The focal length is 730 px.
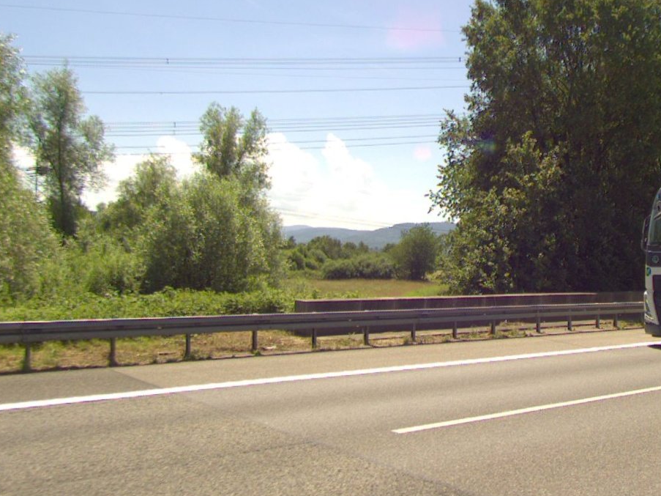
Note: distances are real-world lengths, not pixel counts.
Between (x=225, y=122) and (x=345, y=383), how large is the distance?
136ft

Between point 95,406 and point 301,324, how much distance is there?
6370mm

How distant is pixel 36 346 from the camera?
542 inches

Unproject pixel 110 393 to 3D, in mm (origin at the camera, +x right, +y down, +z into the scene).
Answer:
(-2825, 1827, 9836)

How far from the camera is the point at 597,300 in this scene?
19681 mm

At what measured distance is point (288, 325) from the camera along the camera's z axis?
47.1 feet

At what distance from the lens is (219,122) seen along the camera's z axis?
169 ft

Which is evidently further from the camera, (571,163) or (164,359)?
(571,163)

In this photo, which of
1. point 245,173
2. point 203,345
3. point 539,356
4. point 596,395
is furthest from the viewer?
point 245,173

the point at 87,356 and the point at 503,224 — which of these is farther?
the point at 503,224

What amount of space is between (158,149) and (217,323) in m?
44.1

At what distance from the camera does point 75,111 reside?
44.7 m

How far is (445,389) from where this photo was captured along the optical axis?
9.38 m

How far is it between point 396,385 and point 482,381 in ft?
4.32

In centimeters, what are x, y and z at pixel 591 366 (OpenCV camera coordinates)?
(425, 187, 1138)

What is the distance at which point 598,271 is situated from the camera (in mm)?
27160

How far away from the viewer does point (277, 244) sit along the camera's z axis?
140 ft

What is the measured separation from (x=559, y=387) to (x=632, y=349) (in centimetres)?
577

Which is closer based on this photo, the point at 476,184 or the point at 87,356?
the point at 87,356

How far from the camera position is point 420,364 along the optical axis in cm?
1234

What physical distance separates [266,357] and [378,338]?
12.6ft

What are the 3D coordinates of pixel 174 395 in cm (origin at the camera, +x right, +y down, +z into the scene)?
(-189, 176, 920)

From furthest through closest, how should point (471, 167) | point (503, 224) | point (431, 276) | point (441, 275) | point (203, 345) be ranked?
1. point (471, 167)
2. point (431, 276)
3. point (441, 275)
4. point (503, 224)
5. point (203, 345)
